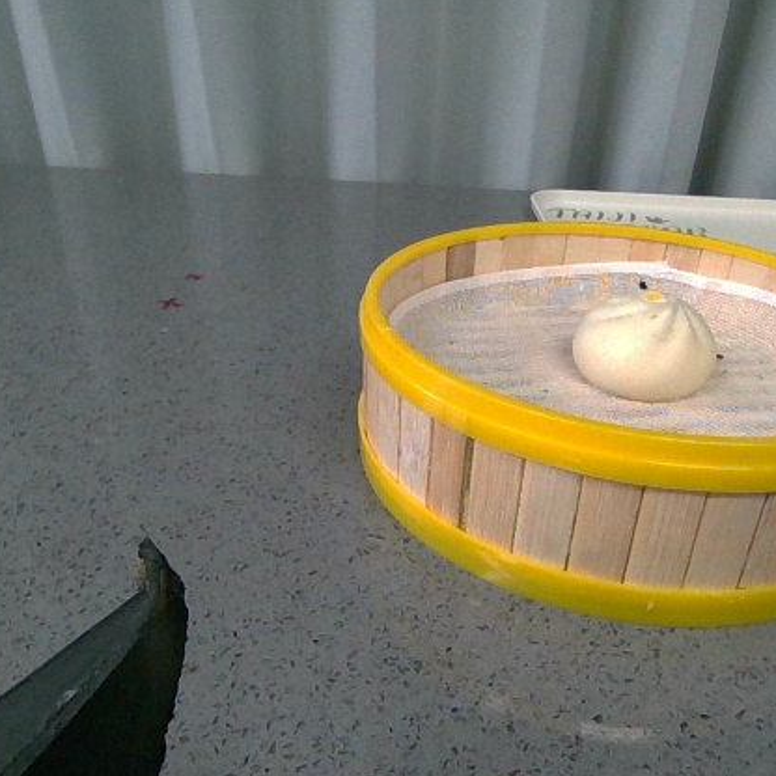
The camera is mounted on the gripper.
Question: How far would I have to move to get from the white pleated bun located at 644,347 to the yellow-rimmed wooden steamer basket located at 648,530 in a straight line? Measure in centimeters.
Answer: 9.9

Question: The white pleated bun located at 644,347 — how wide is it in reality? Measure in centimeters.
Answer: 5.5

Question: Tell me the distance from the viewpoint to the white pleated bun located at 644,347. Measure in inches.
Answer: 11.4

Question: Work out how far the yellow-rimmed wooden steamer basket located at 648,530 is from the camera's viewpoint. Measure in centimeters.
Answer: 21.6

